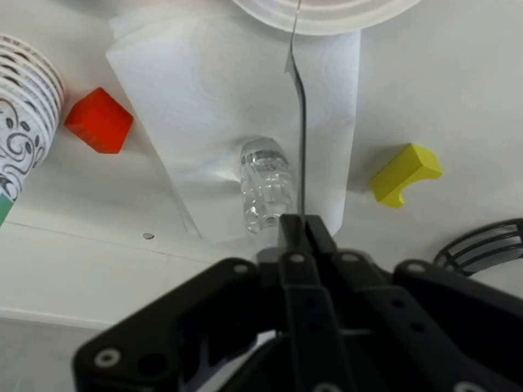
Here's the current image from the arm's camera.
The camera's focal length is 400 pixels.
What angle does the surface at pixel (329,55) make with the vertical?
79 deg

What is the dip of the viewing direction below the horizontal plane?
39 deg

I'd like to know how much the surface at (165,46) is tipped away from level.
15 deg

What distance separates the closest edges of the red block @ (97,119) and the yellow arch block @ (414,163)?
10 inches

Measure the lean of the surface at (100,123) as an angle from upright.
19 deg

